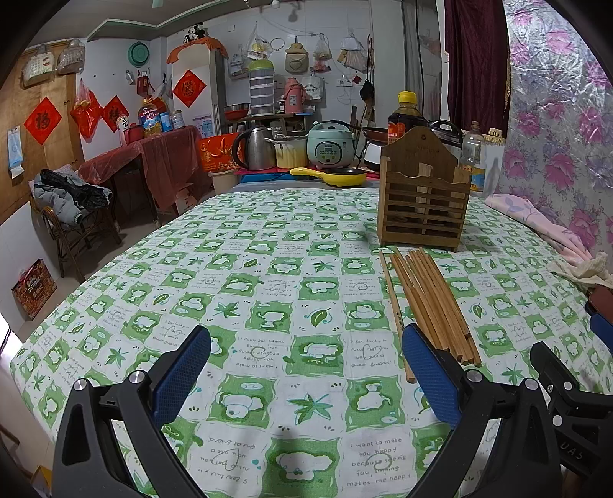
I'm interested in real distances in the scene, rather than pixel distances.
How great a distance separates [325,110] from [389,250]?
92.61 inches

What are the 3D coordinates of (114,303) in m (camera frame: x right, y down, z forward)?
(-0.250, 0.054, 0.225)

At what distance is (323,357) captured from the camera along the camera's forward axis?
18.3 centimetres

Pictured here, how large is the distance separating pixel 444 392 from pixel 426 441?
90mm

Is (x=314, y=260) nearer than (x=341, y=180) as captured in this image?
Yes

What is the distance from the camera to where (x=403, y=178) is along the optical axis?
1.005ft

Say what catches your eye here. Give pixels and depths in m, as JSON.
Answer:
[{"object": "utensil holder", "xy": [423, 195], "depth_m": 0.313}, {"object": "dark sauce bottle", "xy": [406, 118], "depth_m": 0.327}, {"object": "pale green rice cooker", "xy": [331, 148], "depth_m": 0.917}, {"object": "kettle", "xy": [254, 148], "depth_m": 1.010}]

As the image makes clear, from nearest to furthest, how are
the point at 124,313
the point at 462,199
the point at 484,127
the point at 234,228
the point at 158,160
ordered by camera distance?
the point at 124,313 < the point at 462,199 < the point at 234,228 < the point at 484,127 < the point at 158,160

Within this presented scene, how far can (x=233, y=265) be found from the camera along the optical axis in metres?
0.31

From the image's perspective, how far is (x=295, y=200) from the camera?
586mm

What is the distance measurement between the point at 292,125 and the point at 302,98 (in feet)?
0.95

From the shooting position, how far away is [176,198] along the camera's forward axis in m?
1.71

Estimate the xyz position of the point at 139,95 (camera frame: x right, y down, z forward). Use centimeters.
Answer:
(-199.3, -196.6, 171.5)

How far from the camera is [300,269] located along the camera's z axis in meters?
0.30

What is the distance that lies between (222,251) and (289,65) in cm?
244.3

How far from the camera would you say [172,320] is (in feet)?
0.70

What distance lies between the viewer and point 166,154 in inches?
56.43
